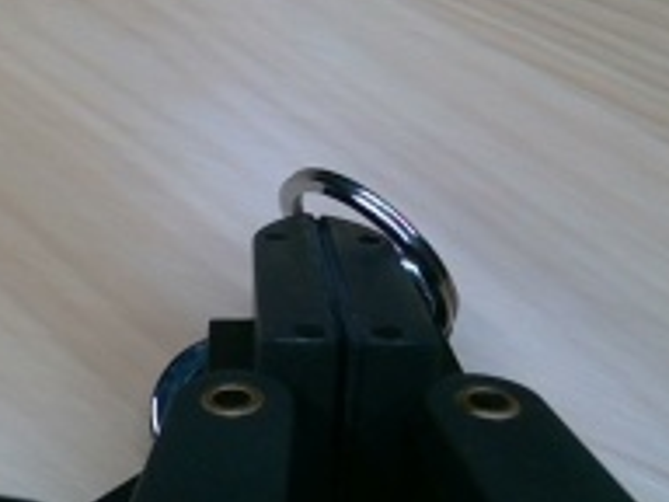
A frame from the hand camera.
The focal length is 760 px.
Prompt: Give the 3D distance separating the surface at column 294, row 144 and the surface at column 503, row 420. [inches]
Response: 2.9 in

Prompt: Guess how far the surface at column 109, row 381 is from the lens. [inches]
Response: 4.4 in

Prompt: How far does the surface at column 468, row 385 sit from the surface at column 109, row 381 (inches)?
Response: 2.3 in

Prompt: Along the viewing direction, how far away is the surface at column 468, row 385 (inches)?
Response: 3.0 in

